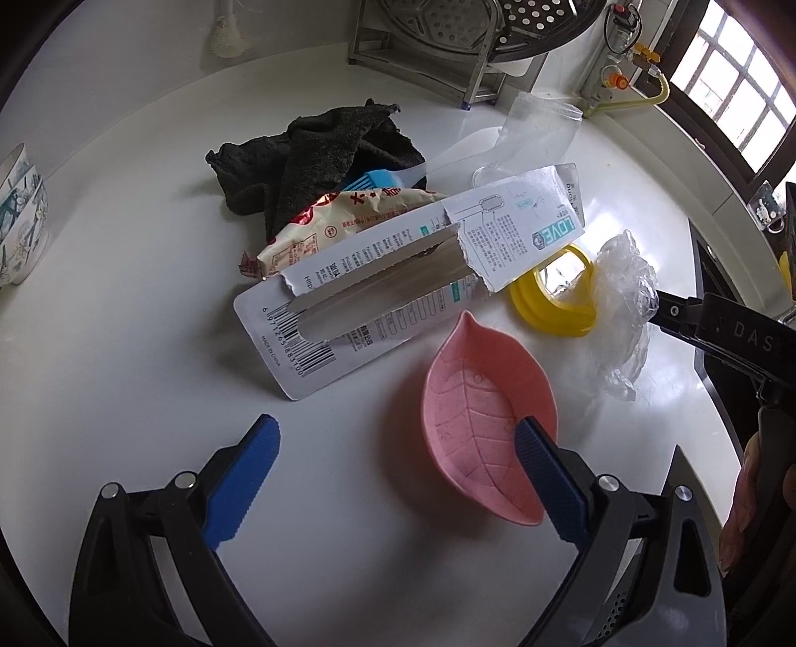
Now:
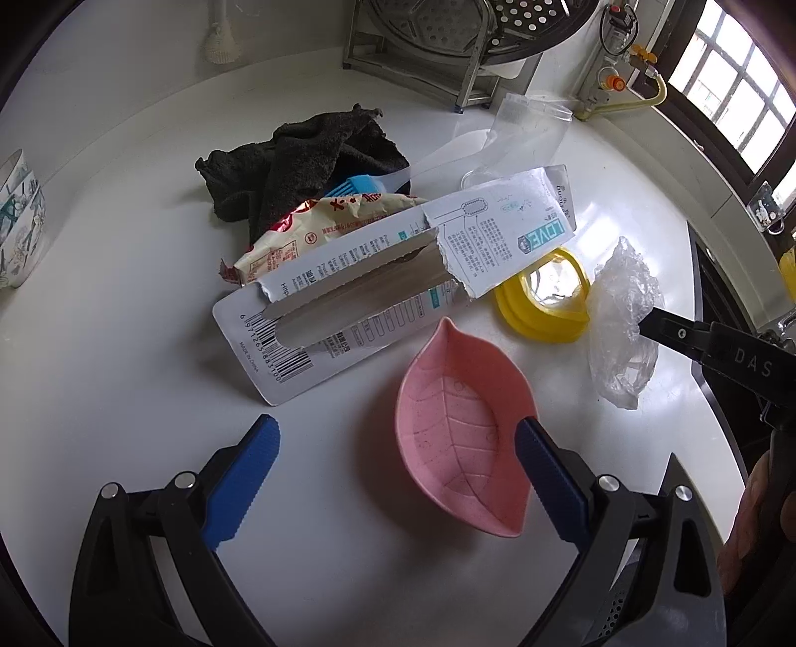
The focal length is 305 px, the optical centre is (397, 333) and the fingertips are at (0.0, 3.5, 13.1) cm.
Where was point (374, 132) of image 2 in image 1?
[388, 127]
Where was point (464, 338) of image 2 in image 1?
[483, 331]
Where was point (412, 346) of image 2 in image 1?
[433, 339]
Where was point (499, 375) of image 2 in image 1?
[516, 367]
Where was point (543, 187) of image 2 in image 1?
[554, 184]
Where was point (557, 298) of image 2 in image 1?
[568, 293]
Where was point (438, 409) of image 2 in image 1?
[459, 401]
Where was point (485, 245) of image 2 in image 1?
[502, 241]
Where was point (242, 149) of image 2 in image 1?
[253, 142]
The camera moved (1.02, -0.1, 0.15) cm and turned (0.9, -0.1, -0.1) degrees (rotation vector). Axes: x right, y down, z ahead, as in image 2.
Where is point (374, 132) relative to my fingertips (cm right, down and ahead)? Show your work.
In image 1: (388, 127)
Lens distortion: too large to triangulate
Depth by eye ≈ 17.2 cm
Right of the camera ≈ -1.6 cm
Down from the camera ≈ -13.4 cm
Offset = (right, down, depth) - fingertips = (-1.6, -13.4, 17.2) - (0.0, 3.5, 13.1) = (-1.6, -16.9, 4.1) cm
Would closing now pinch that exact spot? no
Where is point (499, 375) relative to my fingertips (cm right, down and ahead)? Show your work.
In image 1: (516, 367)
Lens distortion: too large to triangulate
Depth by eye ≈ 13.3 cm
Right of the camera ≈ 4.6 cm
Down from the camera ≈ 1.9 cm
Offset = (right, down, depth) - fingertips = (4.6, 1.9, 13.3) - (0.0, 3.5, 13.1) = (4.6, -1.6, 0.2) cm
Would closing now pinch that exact spot? maybe
